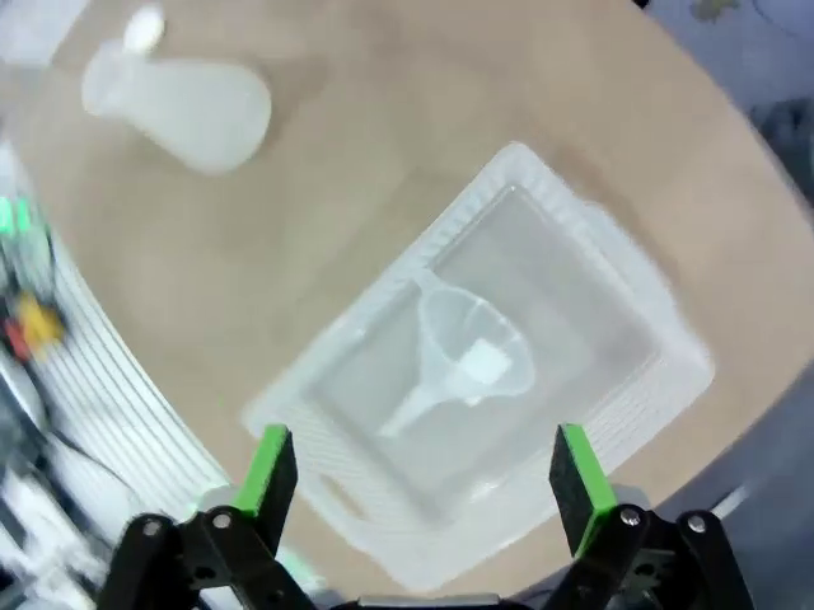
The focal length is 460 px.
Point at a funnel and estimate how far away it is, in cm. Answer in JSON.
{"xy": [473, 352], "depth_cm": 37.5}
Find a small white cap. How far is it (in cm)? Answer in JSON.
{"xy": [145, 28], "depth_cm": 37.9}
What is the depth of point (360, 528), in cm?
34.4
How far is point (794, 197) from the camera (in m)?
0.304
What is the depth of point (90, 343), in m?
0.624
